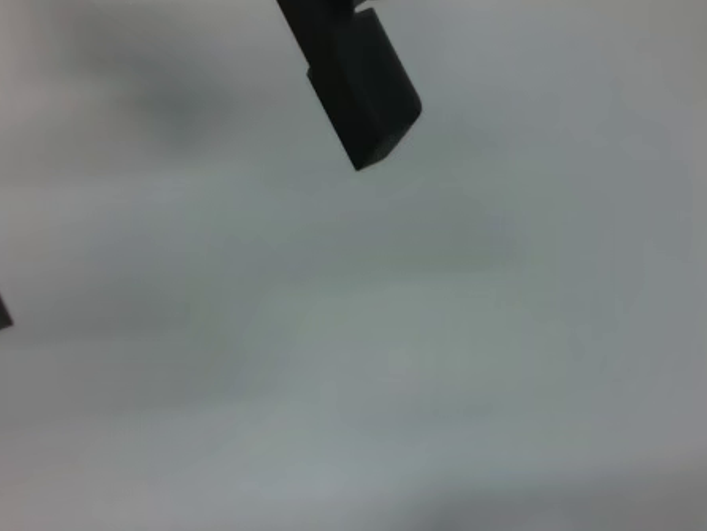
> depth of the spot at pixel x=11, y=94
9.4 inches
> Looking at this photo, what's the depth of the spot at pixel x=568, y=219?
8.8 inches
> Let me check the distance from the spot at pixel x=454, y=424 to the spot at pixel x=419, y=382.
0.5 inches
